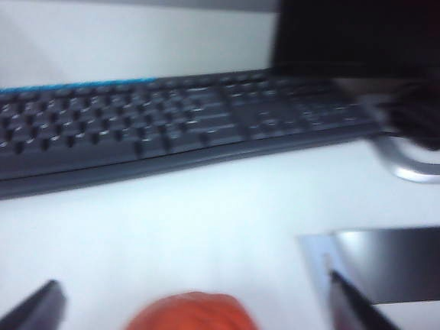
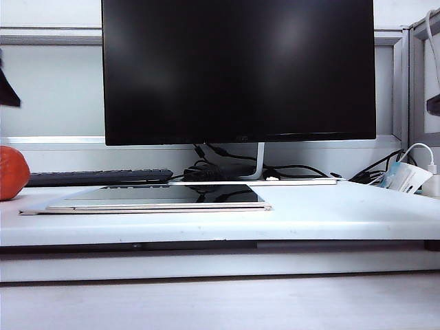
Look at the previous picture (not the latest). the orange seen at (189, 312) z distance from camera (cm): 15
